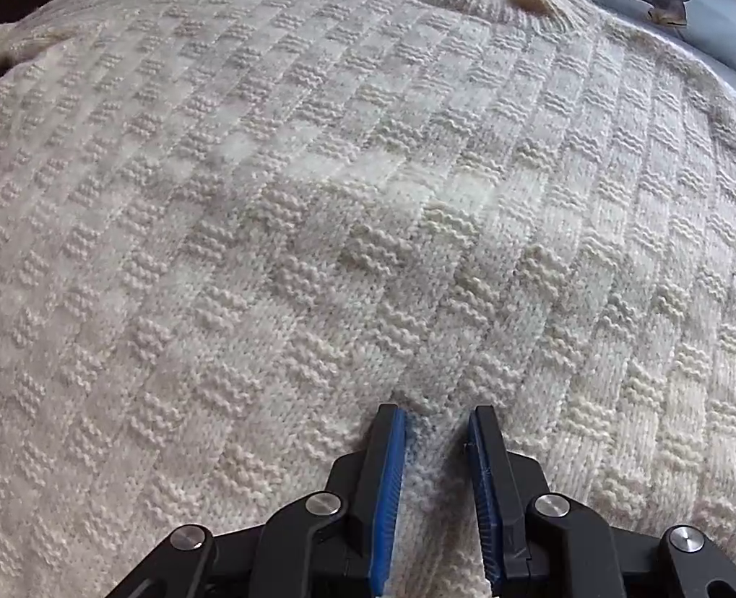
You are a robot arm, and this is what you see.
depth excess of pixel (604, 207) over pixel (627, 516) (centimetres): 5
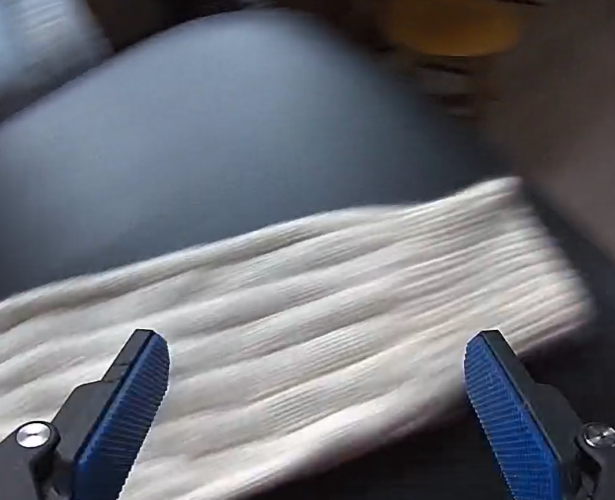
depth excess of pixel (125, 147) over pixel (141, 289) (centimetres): 6
